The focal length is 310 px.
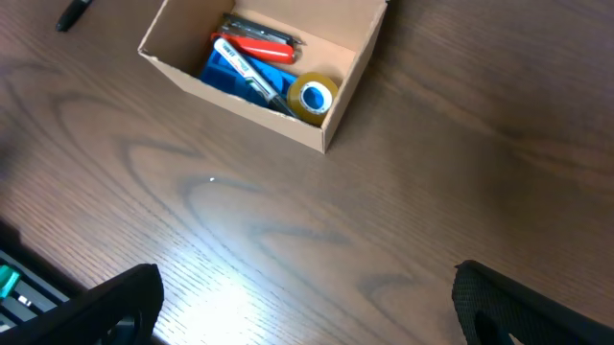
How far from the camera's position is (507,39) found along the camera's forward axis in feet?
1.204

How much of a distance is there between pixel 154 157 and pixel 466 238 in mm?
371

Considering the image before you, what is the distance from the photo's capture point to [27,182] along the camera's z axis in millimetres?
380

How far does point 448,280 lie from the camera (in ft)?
1.098

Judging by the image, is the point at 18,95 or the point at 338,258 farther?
the point at 18,95

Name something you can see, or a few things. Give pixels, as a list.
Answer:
- black marker pen (73, 11)

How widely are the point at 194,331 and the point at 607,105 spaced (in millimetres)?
529

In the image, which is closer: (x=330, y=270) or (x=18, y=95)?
(x=330, y=270)

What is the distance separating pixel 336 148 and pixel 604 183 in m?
0.296

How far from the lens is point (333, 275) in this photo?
0.343 metres

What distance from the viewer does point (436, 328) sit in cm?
32.9

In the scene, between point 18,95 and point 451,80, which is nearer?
point 451,80

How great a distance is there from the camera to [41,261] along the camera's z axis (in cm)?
36.6

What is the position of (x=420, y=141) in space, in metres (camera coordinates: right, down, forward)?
(0.134, -0.034, 0.357)

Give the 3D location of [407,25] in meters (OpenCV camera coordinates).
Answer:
(0.126, -0.178, 0.377)

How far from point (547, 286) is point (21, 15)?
721mm

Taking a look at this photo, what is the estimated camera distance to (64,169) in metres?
0.380

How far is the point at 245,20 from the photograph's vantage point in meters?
0.376
